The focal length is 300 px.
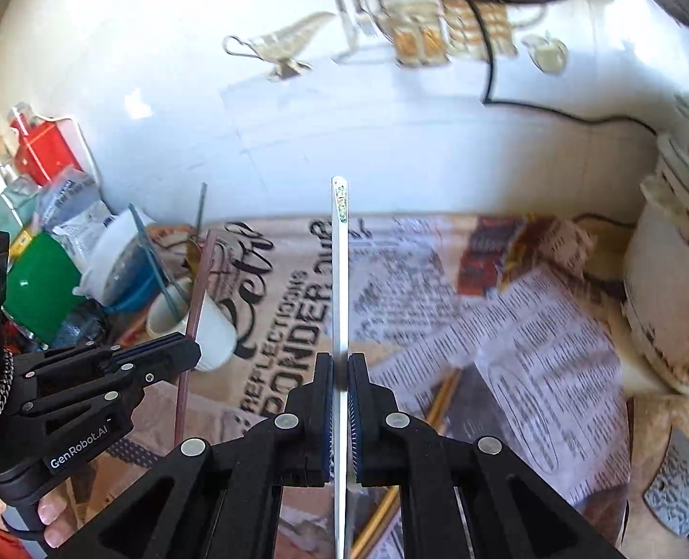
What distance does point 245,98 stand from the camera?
11.92 inches

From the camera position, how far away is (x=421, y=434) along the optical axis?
0.231 feet

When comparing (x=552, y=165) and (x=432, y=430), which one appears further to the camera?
(x=552, y=165)

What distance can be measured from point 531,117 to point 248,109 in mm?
333

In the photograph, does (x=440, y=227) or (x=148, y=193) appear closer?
(x=440, y=227)

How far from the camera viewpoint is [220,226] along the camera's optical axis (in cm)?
44.4

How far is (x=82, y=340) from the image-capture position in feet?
1.21

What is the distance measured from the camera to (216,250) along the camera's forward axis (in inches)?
20.01

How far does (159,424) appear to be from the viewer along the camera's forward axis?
30.7 centimetres

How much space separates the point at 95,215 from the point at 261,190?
13.58 inches

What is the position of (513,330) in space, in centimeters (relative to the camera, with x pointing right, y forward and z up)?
(18.8, 29.0, -5.5)

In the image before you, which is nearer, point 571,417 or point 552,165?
point 571,417

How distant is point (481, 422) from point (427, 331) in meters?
0.12

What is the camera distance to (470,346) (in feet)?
0.96

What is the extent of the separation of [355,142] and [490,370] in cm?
29.7

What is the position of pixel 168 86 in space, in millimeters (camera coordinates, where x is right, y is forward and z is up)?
(-238, 290, 268)

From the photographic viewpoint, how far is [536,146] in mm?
266

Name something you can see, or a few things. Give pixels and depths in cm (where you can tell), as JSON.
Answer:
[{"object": "white chopstick", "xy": [341, 270]}, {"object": "worn white rice cooker", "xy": [675, 280]}, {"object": "black cable", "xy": [535, 106]}, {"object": "white cup", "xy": [211, 330], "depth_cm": 32.4}, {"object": "green cup", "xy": [40, 285]}]
